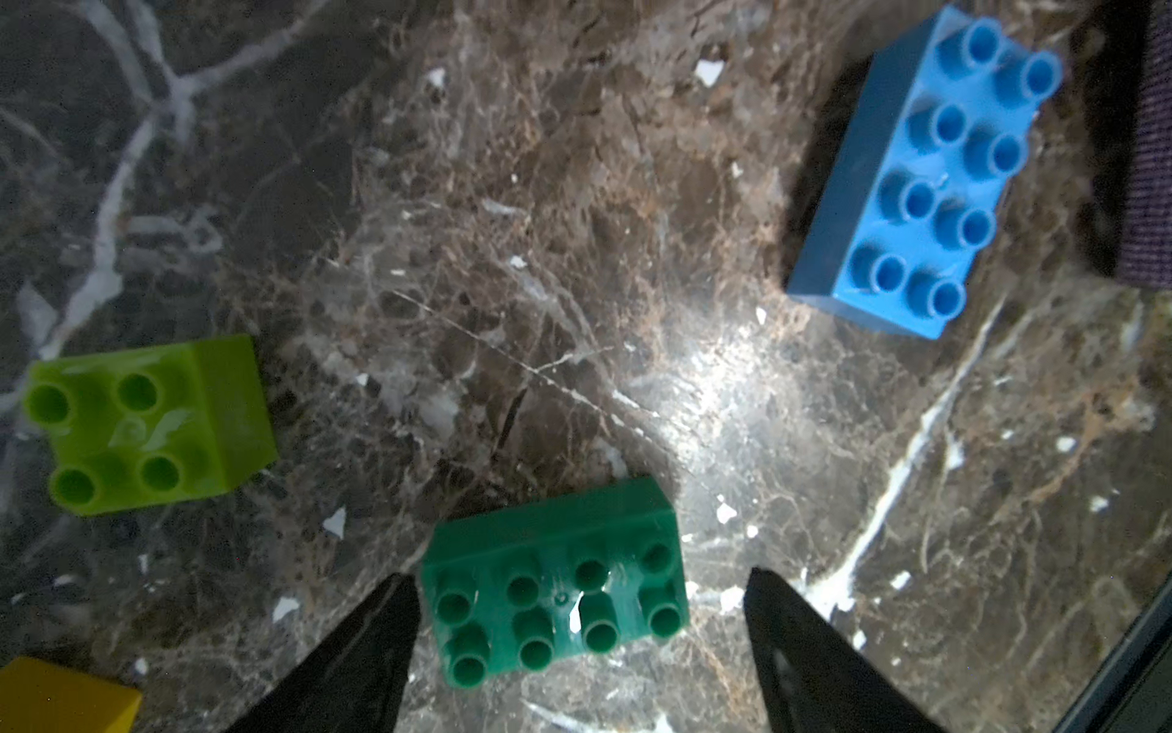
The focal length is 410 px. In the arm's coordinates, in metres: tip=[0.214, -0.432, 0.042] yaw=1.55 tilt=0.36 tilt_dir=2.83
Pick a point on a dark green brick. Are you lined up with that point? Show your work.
Dark green brick: at (553, 593)
Going straight down, the gripper lands at: (573, 575)
Offset right in the image ≈ -0.005 m
Offset up in the image ≈ -0.005 m
Image right, in the arm's axes = (cos(yaw), sin(yaw)) = (cos(1.55), sin(1.55)) = (0.021, 1.000)
Image up, in the arm's axes = (-sin(yaw), cos(yaw)) = (-1.000, 0.021)
Move = offset right · image right + offset up · image up = -0.005 · (0.021, 1.000) + (-0.005) · (-1.000, 0.021) = (0.005, -0.005) m
Goal = tip + move = (0.214, -0.432) + (0.005, -0.005) = (0.219, -0.437) m
Distance to move = √(0.005² + (-0.005)²) = 0.007 m
Lined up (within 0.02 m)? 0.007 < 0.02, so yes
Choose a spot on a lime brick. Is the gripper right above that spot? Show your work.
Lime brick: at (148, 424)
Going straight down, the gripper lands at: (573, 575)
Offset right in the image ≈ -0.088 m
Offset up in the image ≈ 0.038 m
Image right, in the arm's axes = (cos(yaw), sin(yaw)) = (cos(1.55), sin(1.55)) = (0.021, 1.000)
Image up, in the arm's axes = (-sin(yaw), cos(yaw)) = (-1.000, 0.021)
Move = offset right · image right + offset up · image up = -0.088 · (0.021, 1.000) + 0.038 · (-1.000, 0.021) = (-0.040, -0.087) m
Goal = tip + move = (0.214, -0.432) + (-0.040, -0.087) = (0.174, -0.519) m
Distance to move = √((-0.040)² + (-0.087)²) = 0.096 m
Lined up (within 0.02 m)? 0.096 ≥ 0.02, so no
